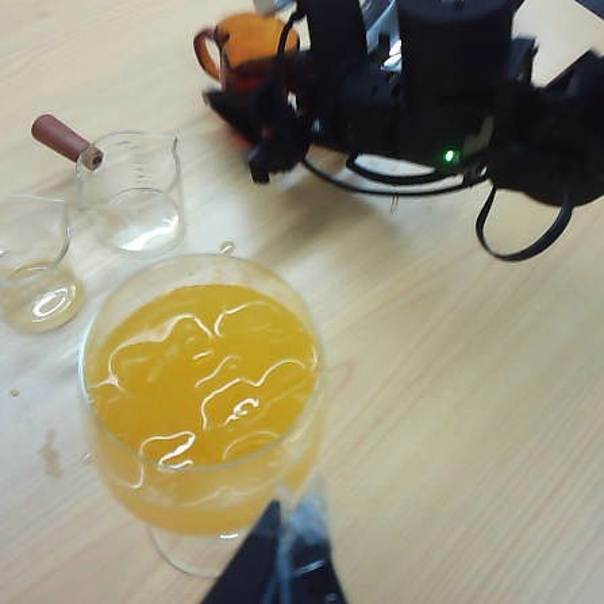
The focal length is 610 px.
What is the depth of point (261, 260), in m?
0.42
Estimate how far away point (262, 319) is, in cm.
19.6
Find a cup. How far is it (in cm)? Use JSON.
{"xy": [246, 37], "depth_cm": 42.7}
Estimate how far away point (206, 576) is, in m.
0.32
